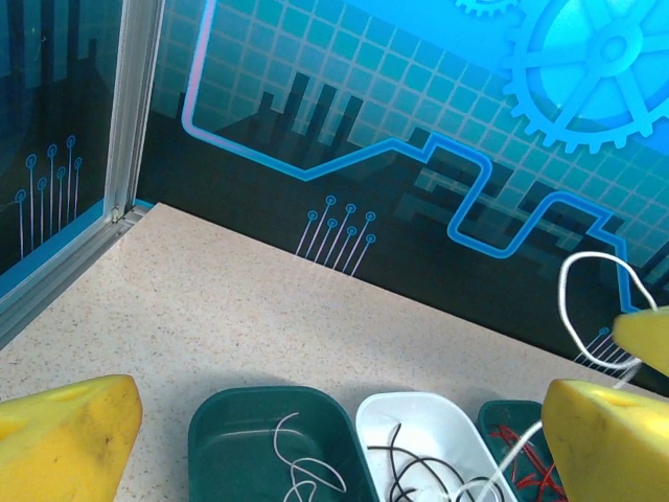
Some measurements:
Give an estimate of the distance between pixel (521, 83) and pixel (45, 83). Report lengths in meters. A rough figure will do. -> About 0.60m
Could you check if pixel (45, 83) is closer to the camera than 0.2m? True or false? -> False
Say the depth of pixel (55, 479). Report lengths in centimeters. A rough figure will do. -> About 7cm
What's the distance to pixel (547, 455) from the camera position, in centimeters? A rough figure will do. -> About 57cm
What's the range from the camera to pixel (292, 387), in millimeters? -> About 430mm
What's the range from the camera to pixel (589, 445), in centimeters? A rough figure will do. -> About 8cm
